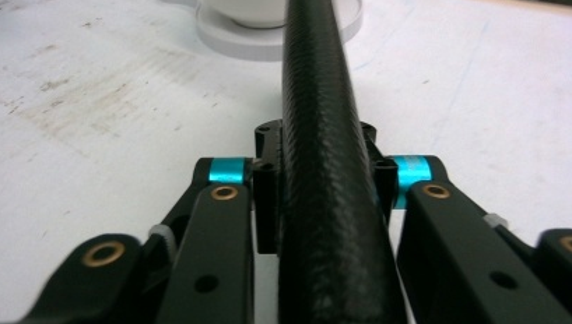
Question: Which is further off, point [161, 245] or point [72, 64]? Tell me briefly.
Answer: Between point [161, 245] and point [72, 64], the greater distance from the camera belongs to point [72, 64].

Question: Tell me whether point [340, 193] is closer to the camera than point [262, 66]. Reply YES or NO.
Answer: YES

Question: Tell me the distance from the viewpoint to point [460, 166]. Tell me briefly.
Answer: Relative to the camera, point [460, 166] sits at a depth of 17.5 centimeters.

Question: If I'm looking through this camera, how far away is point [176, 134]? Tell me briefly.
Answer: The depth of point [176, 134] is 20.6 centimeters.

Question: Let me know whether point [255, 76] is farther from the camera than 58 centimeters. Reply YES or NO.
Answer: NO

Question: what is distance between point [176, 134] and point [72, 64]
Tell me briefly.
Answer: The real-world distance between point [176, 134] and point [72, 64] is approximately 15.6 centimeters.

